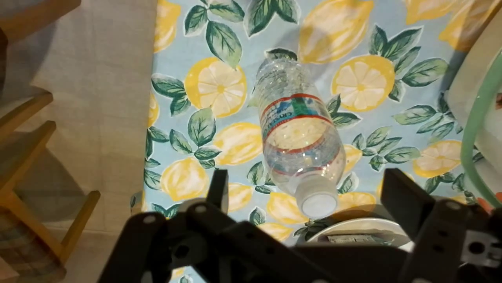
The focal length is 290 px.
With axes x right, y down, z forward, give the vector in meters that goes from the camera to the bottle.
Answer:
(0.036, 0.006, 0.204)
